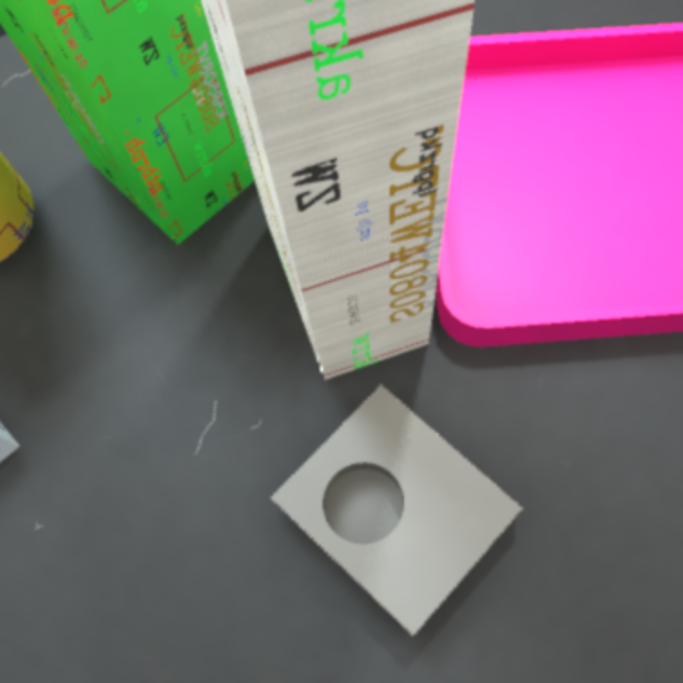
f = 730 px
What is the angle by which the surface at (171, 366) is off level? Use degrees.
0

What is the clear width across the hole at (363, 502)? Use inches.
1.1

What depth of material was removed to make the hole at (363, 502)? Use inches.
0.5

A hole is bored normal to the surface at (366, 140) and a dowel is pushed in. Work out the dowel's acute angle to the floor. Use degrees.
0

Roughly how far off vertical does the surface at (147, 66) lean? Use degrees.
0

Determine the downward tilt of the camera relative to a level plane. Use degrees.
68

